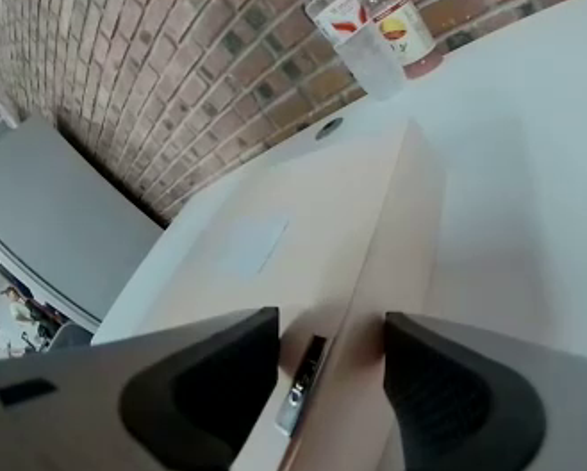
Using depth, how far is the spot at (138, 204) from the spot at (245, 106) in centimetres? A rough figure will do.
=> The 3D distance between the spot at (138, 204) and the spot at (245, 106) comes to 100 centimeters.
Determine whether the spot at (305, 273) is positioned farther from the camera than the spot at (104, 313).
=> no
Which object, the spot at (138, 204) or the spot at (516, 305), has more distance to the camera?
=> In terms of distance to the camera, between the spot at (138, 204) and the spot at (516, 305) the larger belongs to the spot at (138, 204).
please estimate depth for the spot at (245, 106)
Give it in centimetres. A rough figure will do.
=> In camera coordinates, the spot at (245, 106) has a depth of 57 centimeters.
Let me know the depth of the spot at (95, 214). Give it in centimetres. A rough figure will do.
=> From where the picture was taken, the spot at (95, 214) is about 106 centimeters away.
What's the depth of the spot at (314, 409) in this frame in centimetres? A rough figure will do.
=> The camera's distance to the spot at (314, 409) comes out to 10 centimeters.
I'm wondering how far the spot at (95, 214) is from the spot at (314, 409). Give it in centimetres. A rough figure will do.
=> As the crow flies, the spot at (314, 409) to the spot at (95, 214) is 129 centimeters.
